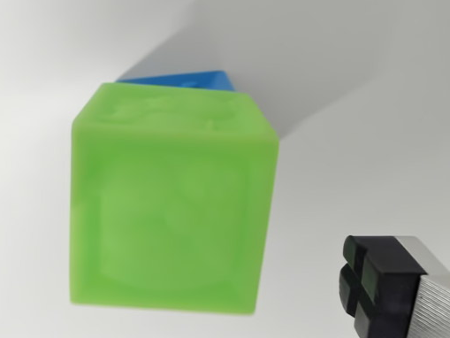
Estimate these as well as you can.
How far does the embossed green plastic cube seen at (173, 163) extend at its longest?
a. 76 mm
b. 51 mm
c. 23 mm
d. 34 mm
a.
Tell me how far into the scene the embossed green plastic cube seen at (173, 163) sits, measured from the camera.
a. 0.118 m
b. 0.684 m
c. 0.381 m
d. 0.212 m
a.
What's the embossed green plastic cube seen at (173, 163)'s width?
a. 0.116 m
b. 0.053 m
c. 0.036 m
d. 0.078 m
b.
